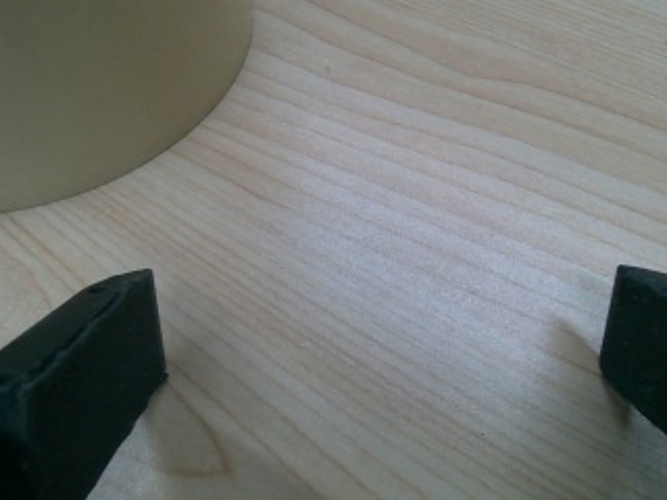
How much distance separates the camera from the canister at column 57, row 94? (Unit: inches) Depth: 3.7in.
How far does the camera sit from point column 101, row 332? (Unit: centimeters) Roughly 6.5cm.
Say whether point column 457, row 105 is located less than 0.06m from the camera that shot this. no
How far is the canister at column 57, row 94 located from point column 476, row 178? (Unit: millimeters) Best guess: 98mm.
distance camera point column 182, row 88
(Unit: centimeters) About 11.6cm.
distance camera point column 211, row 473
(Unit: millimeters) Depth: 87mm.
